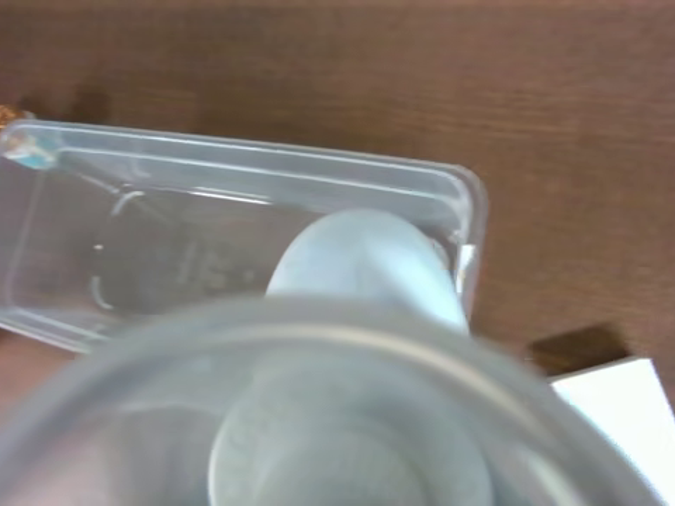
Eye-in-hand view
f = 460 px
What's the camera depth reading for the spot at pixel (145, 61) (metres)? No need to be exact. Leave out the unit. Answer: 0.41
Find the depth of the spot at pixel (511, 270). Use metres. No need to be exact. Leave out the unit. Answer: 0.29
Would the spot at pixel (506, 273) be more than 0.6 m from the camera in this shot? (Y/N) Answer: N
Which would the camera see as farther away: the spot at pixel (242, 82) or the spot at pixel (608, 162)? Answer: spot at pixel (242, 82)
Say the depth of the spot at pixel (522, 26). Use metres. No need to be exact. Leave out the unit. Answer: 0.32
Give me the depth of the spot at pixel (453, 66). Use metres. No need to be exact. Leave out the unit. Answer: 0.33
